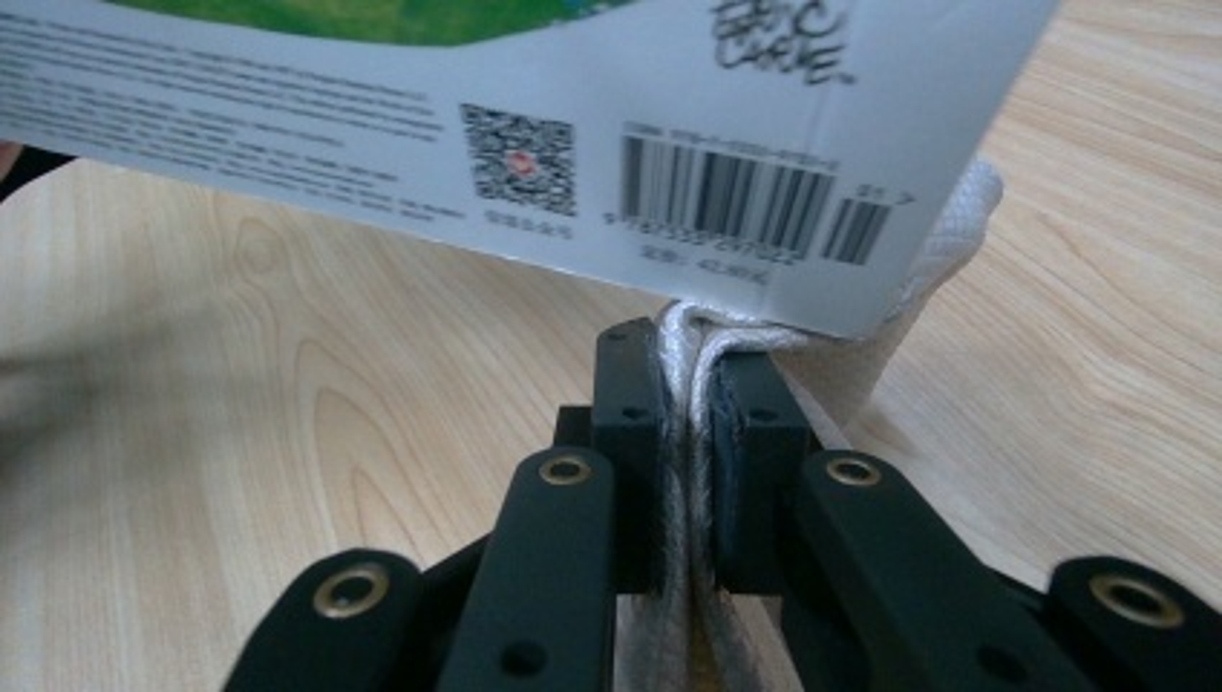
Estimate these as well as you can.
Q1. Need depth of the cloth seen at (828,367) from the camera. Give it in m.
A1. 0.111

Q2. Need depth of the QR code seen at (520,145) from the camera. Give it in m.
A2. 0.079

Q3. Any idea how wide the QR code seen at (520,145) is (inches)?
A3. 0.6

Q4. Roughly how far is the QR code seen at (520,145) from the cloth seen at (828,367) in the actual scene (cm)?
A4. 6.6

